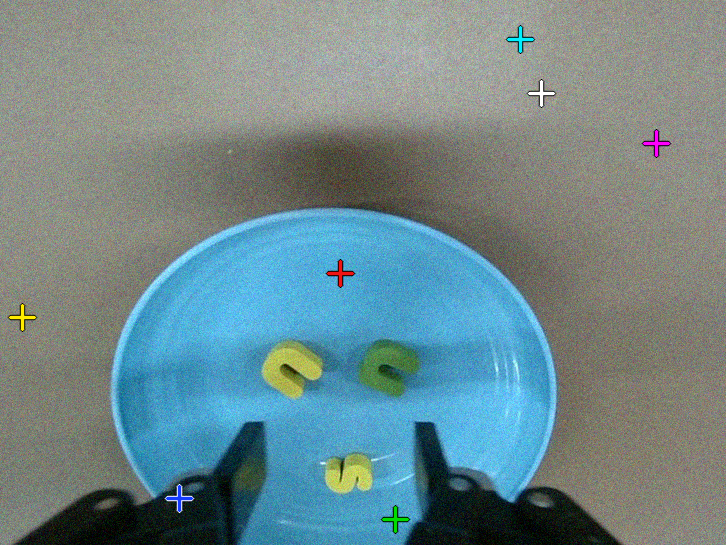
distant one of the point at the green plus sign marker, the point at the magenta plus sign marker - The point at the green plus sign marker
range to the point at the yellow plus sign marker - 199 millimetres
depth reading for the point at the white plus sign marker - 171 millimetres
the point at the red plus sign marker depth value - 190 millimetres
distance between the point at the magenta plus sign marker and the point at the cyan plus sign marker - 72 millimetres
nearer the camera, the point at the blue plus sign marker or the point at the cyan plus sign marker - The point at the blue plus sign marker
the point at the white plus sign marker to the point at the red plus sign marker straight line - 108 millimetres
